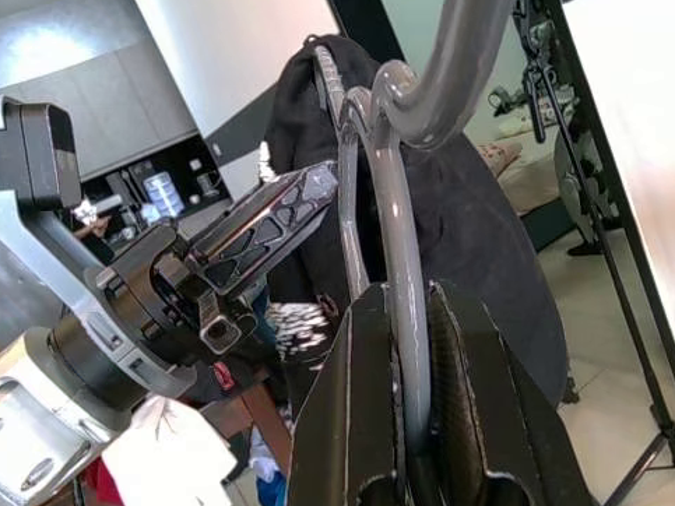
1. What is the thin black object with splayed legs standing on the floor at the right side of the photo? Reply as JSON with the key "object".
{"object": "tripod stand"}
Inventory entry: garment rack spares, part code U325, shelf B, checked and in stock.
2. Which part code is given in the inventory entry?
U325
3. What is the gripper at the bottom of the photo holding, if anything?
It is holding a grey clothes hanger.
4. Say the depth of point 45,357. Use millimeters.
210
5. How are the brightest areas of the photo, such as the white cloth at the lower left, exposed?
Overexposed, washed out
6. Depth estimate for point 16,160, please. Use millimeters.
189
